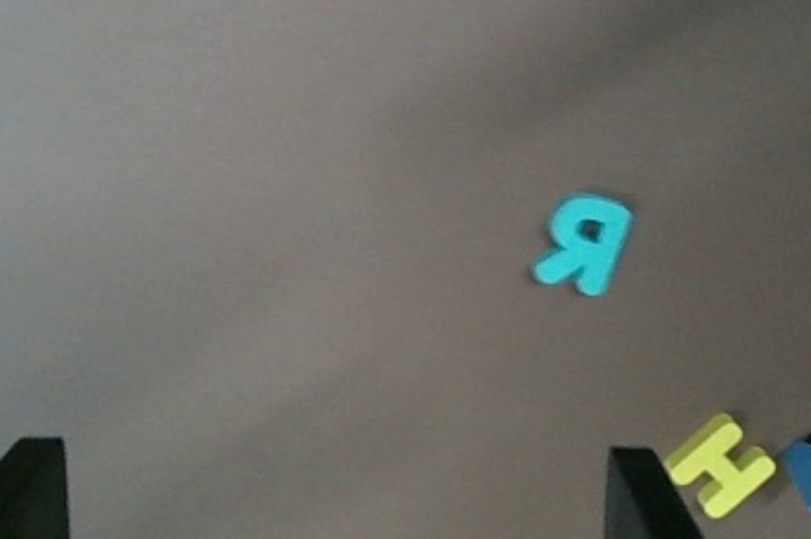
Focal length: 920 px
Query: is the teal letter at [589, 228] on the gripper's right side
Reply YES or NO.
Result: YES
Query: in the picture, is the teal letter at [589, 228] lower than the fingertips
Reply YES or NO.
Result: NO
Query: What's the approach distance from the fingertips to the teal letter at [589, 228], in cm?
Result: About 16.7 cm
